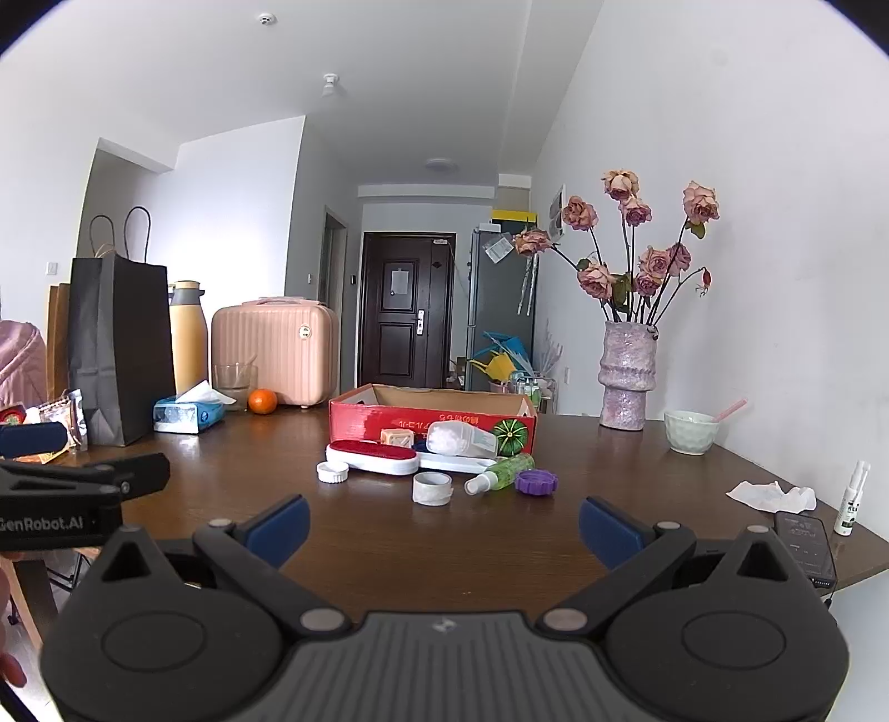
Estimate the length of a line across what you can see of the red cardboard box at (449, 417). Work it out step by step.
Actual size ≈ 32.7 cm
Edge pixels: (329, 410), (536, 423)
Apparent size = √((536 - 329)² + (423 - 410)²) = 207 px
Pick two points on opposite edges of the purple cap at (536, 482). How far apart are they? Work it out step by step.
Actual size ≈ 5.3 cm
Edge pixels: (515, 482), (557, 482)
Apparent size = 557 - 515 = 42 px
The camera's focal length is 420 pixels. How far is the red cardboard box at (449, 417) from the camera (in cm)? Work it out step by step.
Depth = focal length × actual size / apparent size = 420 × 32.7 / 207 = 66.3 cm
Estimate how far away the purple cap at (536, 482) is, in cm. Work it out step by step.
Depth = focal length × actual size / apparent size = 420 × 5.3 / 42 = 53.0 cm
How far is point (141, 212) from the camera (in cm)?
284.9
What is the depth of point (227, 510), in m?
0.393
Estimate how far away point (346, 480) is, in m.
0.514
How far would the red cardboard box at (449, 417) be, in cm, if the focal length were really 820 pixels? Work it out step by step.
Depth = focal length × actual size / apparent size = 820 × 32.7 / 207 = 129.5 cm
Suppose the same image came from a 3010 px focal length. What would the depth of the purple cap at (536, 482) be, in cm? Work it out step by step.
Depth = focal length × actual size / apparent size = 3010 × 5.3 / 42 = 379.8 cm
